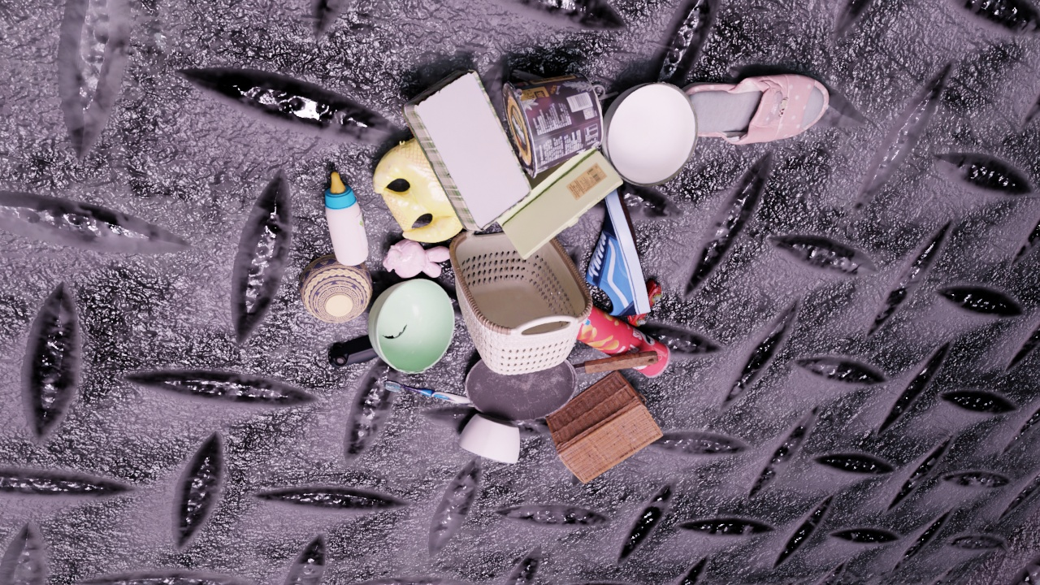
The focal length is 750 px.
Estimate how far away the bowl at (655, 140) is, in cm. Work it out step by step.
Edges: (649, 83), (649, 185)
Real size ≈ 15.5 cm
Size in the image = 185 - 83 = 102 px
Distance = focal length * real size / size in the image = 750 * 15.5 / 102 = 114.0 cm
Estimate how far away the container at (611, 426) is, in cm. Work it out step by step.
Edges: (557, 452), (643, 398)
Real size ≈ 19.7 cm
Size in the image = sqrt((643 - 557)^2 + (452 - 398)^2) = 102 px
Distance = focal length * real size / size in the image = 750 * 19.7 / 102 = 144.9 cm
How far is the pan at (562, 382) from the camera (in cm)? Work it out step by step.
Edges: (468, 374), (656, 364)
Real size ≈ 34.1 cm
Size in the image = sqrt((656 - 468)^2 + (374 - 364)^2) = 188 px
Distance = focal length * real size / size in the image = 750 * 34.1 / 188 = 136.0 cm
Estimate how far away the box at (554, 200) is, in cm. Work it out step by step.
Edges: (512, 244), (611, 165)
Real size ≈ 19.0 cm
Size in the image = sqrt((611 - 512)^2 + (244 - 165)^2) = 127 px
Distance = focal length * real size / size in the image = 750 * 19.0 / 127 = 112.2 cm
